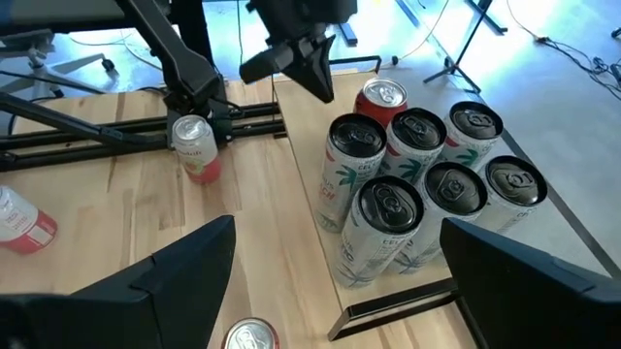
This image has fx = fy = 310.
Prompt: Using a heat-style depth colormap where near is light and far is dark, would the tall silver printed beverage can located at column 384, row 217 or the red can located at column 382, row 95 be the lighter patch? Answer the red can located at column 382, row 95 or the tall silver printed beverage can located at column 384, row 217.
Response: the tall silver printed beverage can

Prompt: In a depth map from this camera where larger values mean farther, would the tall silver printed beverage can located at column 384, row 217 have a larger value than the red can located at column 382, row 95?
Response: no

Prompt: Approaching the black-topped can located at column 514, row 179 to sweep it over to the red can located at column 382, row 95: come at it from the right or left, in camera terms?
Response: right

